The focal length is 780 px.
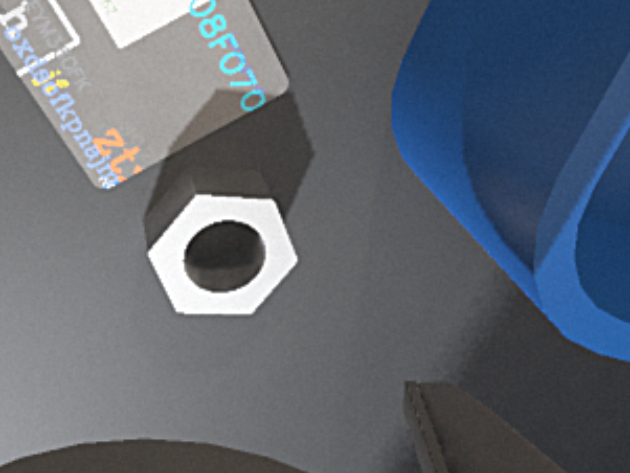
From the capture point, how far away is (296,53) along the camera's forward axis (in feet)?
0.613

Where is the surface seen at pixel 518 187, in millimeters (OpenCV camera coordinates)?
(37, -9, 146)

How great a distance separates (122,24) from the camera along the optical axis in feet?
0.562

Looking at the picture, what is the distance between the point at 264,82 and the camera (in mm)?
187

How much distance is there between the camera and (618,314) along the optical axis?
0.523 ft

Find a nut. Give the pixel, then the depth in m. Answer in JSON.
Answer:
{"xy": [231, 271], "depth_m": 0.203}

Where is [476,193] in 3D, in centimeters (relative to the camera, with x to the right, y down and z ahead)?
(3.3, -0.9, 16.2)

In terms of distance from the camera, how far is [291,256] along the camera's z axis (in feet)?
0.638

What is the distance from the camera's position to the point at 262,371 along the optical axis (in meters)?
0.232

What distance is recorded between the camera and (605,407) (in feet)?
0.918

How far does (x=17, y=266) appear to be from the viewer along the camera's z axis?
19.4 centimetres
